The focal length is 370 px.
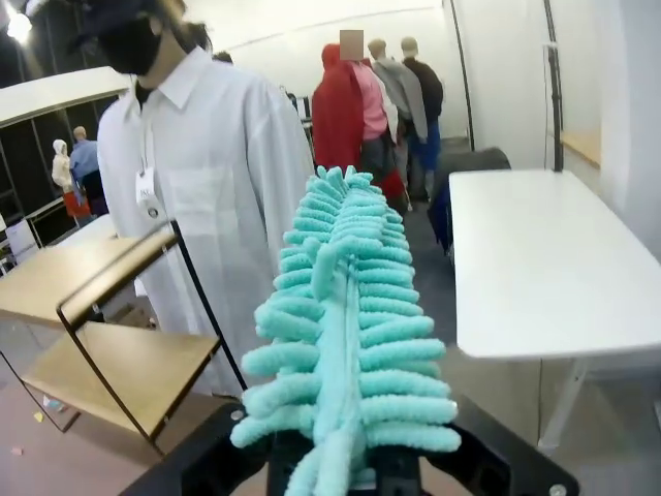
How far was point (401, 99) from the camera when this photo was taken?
9.670 ft

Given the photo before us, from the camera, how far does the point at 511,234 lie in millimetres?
1008

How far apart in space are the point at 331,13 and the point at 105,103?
442.2 cm

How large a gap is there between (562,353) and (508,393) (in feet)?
3.42

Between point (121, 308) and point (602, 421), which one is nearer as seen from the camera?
point (602, 421)

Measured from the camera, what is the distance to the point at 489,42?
296.4 centimetres

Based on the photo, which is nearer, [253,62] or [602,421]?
[602,421]

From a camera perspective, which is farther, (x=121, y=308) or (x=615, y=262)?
(x=121, y=308)

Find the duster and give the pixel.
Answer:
(346,331)

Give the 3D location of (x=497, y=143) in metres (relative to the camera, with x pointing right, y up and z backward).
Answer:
(1.684, 1.161, -3.396)

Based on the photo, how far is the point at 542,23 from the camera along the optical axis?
2629 millimetres

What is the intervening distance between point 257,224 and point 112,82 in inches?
271.34

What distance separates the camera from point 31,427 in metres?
0.59

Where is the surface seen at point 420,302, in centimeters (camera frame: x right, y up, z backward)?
(53.4, -26.5, -216.0)

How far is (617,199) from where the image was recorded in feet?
3.70

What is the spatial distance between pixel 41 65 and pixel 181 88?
6491mm

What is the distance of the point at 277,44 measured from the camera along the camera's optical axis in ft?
14.35

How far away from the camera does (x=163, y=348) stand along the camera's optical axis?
542 millimetres
